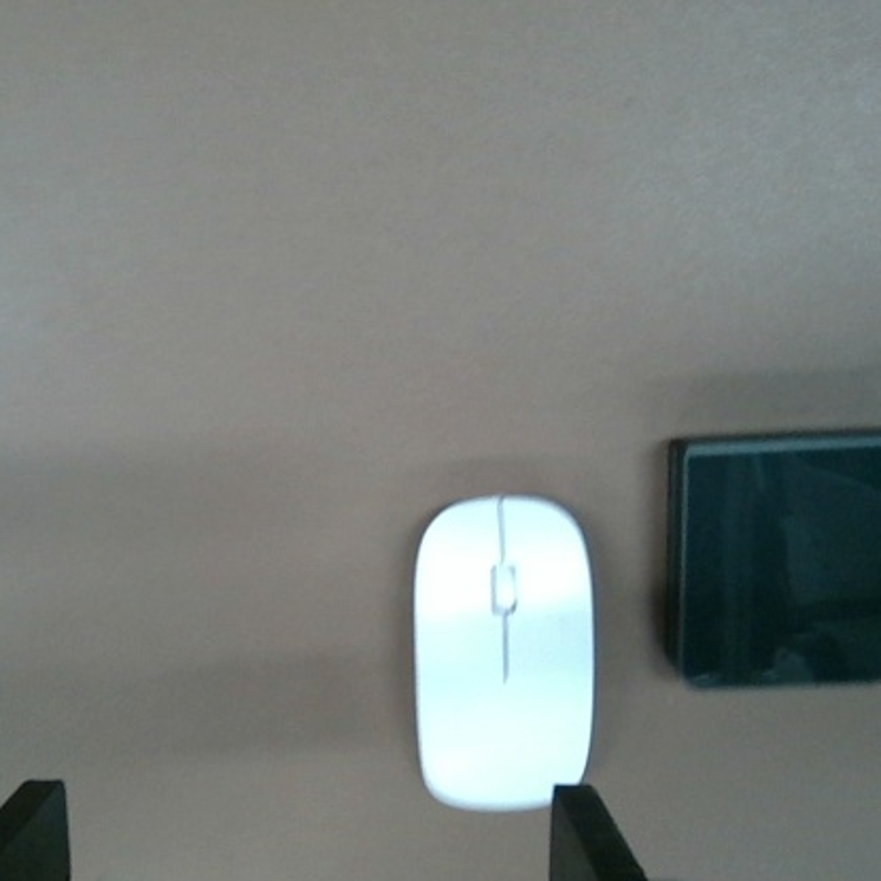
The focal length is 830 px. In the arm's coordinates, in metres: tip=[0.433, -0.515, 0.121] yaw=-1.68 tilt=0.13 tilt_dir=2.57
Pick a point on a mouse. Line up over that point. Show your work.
Mouse: at (504, 603)
Where the gripper would land: (353, 621)
Error right in the image ≈ 0.050 m
Error up in the image ≈ 0.015 m
Image right, in the arm's axes = (cos(yaw), sin(yaw)) = (cos(-1.68), sin(-1.68)) = (-0.109, -0.994)
Image up, in the arm's axes = (-sin(yaw), cos(yaw)) = (0.994, -0.109)
Move = error right * image right + error up * image up = 0.050 * (-0.109, -0.994) + 0.015 * (0.994, -0.109) = (0.009, -0.051) m
Target = tip + move = (0.433, -0.515) + (0.009, -0.051) = (0.442, -0.566) m
Length of the move = sqrt(0.009^2 + (-0.051)^2) = 0.052 m
Lined up before moving (within 0.02 m)? 0.052 >= 0.02, so no
